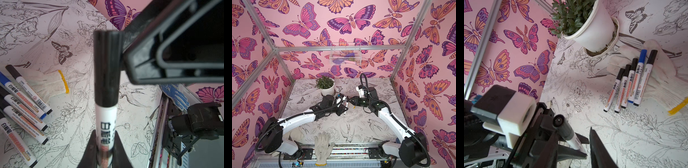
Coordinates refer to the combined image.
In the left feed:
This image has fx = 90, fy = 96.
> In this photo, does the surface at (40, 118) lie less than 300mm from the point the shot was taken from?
yes
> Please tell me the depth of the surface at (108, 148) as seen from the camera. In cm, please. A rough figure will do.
about 6cm
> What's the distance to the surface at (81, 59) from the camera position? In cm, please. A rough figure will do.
about 33cm
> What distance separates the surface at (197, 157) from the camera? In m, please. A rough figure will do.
about 0.39m
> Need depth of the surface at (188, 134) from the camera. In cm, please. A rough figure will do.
about 33cm
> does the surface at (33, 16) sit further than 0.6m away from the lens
no
